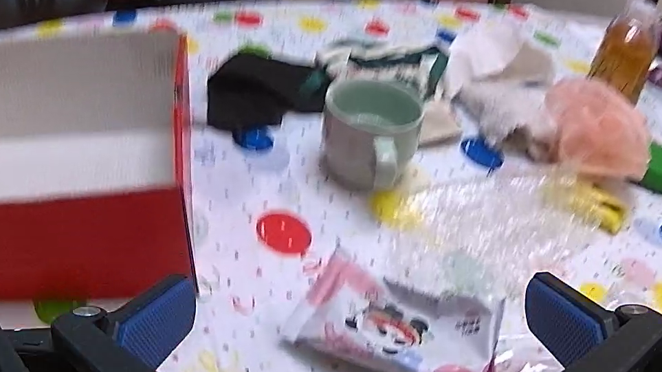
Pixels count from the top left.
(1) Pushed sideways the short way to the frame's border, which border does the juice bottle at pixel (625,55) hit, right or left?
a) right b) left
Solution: a) right
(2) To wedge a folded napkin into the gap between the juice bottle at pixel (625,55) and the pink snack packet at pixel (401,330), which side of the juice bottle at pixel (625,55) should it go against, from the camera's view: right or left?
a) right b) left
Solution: b) left
